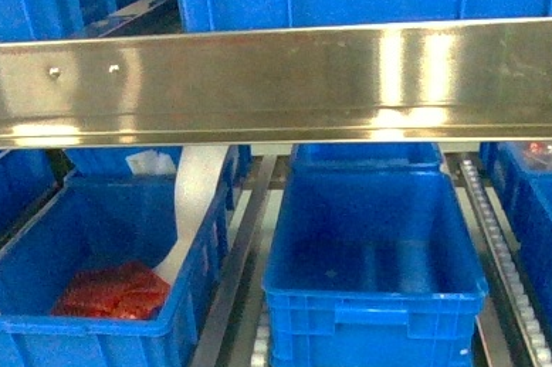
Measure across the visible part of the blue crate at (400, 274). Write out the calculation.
Physical span ≈ 31.7 cm
Endpoints: (266, 273), (483, 276)
Apparent span = sqrt((483 - 266)^2 + (276 - 273)^2) = 217 px
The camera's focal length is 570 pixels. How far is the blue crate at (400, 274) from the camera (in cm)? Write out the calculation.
Depth = focal length * physical span / apparent span = 570 * 31.7 / 217 = 83.3 cm
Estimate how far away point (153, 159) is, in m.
1.239
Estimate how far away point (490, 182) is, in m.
1.464
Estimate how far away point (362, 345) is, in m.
0.877
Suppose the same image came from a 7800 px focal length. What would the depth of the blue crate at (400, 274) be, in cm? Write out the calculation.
Depth = focal length * physical span / apparent span = 7800 * 31.7 / 217 = 1139.4 cm
